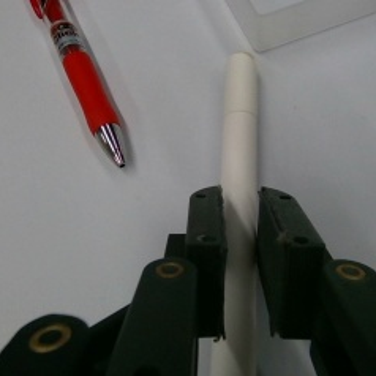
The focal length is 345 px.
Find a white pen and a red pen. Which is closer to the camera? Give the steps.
White pen: at (239, 125), depth ≈ 11.5 cm
Red pen: at (78, 75), depth ≈ 13.5 cm
Depths: 11.5 < 13.5
Answer: white pen
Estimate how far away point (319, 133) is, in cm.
12.9
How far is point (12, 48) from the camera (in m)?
0.157
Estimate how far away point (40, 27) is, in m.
0.161
